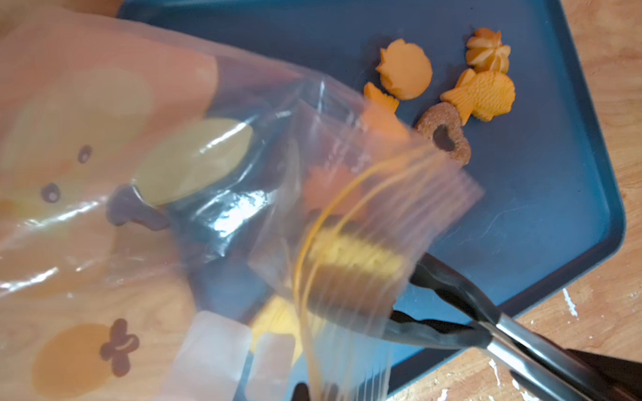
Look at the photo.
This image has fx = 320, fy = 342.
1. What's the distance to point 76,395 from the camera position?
That's 0.154 meters.
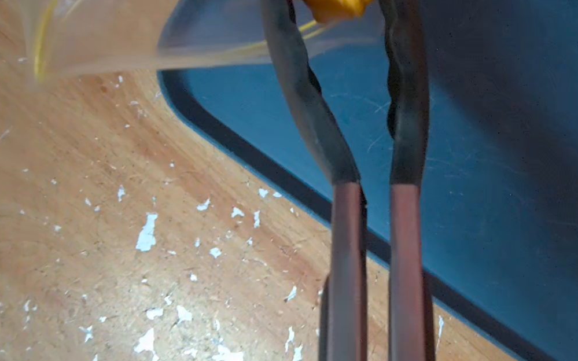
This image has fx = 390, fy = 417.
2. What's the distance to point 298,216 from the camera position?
That's 0.213 meters.
